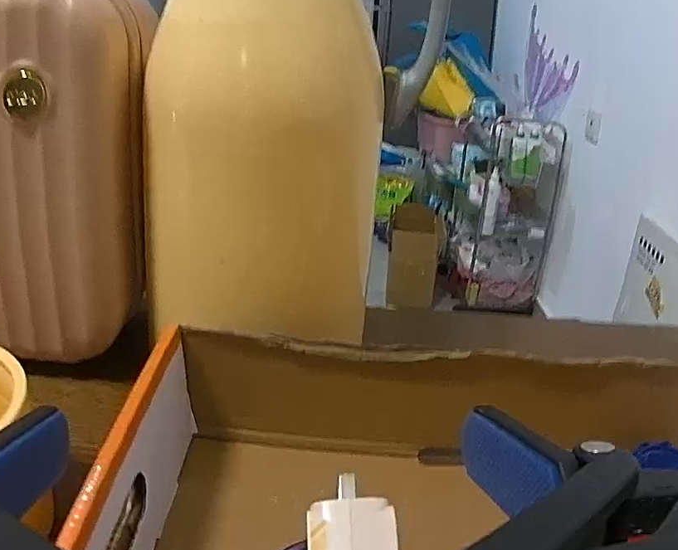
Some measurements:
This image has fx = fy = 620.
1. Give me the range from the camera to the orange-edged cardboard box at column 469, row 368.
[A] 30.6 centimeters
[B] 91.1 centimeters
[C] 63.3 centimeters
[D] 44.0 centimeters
A
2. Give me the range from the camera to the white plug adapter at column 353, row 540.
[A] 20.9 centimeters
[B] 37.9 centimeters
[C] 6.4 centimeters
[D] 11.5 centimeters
A
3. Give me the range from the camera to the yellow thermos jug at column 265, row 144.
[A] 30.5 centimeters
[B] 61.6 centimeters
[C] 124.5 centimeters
A
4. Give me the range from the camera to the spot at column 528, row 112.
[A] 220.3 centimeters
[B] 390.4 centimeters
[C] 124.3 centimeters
A
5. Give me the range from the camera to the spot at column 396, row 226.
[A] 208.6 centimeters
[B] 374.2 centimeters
A
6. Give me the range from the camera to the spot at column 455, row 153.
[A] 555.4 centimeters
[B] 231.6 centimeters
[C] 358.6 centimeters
B
